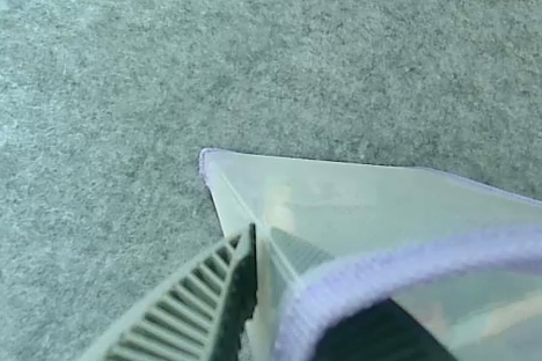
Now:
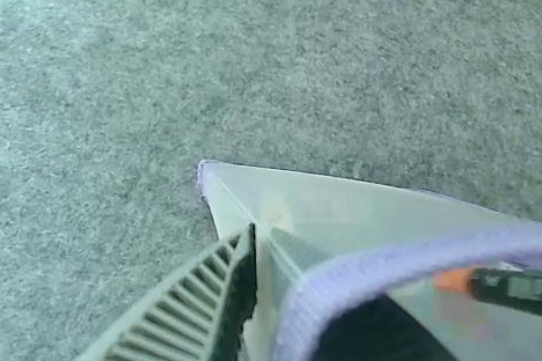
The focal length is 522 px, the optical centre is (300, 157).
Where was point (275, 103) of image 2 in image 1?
[280, 83]
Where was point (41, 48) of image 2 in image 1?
[47, 26]
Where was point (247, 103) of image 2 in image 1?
[253, 83]
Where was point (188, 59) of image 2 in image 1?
[194, 38]
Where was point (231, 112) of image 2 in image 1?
[236, 92]
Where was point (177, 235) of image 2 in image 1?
[183, 214]
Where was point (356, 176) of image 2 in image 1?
[361, 156]
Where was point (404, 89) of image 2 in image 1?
[410, 70]
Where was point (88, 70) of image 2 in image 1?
[95, 48]
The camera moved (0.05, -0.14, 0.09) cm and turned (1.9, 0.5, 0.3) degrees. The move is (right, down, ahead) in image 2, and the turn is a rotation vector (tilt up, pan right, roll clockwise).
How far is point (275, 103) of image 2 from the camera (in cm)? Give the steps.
Same point in image 1: (280, 83)
Lens distortion: small
With the camera's turn undone = (280, 83) rotated by (-1.9, -0.5, -0.3) degrees = (275, 101)
Shift in y = 101 - 103 = -2 px, too small to triangulate
Estimated depth ≈ 29.9 cm
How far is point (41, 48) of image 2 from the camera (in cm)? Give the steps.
Same point in image 1: (47, 26)
Lens distortion: small
With the camera's turn undone = (47, 26) rotated by (-1.9, -0.5, -0.3) degrees = (43, 45)
Shift in y = 45 - 48 = -3 px, too small to triangulate
Estimated depth ≈ 27.6 cm
